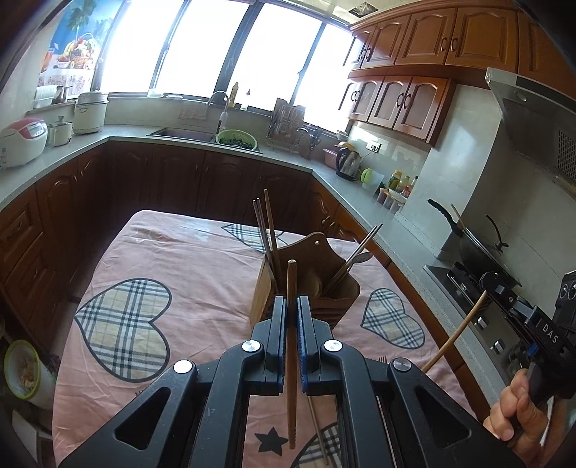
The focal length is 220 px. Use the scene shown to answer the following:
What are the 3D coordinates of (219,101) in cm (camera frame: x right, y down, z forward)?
(-59.5, -119.7, 146.7)

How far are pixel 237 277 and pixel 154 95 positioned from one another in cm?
190.1

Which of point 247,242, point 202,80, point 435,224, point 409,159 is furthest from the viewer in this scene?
point 202,80

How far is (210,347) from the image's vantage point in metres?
0.306

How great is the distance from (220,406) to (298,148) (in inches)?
74.52

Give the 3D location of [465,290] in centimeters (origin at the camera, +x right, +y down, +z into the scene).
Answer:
(65.8, 16.5, 63.8)

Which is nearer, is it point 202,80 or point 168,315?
point 168,315

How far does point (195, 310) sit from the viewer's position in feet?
1.155

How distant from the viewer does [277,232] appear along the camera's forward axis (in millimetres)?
681

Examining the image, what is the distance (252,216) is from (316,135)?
85.5 centimetres

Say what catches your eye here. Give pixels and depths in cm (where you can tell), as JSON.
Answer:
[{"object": "wooden chopstick", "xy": [291, 345]}, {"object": "holder", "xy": [337, 290], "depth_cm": 37.1}, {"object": "pink cloth", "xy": [187, 266], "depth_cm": 43.1}]

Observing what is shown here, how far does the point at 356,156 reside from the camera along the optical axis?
59.92 inches

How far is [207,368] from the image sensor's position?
71mm

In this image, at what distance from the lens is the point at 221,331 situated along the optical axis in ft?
1.111

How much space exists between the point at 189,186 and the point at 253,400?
4.482 ft

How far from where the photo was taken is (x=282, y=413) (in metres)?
0.253

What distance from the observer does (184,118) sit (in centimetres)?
144.7

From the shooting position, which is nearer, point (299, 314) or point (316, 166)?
point (299, 314)
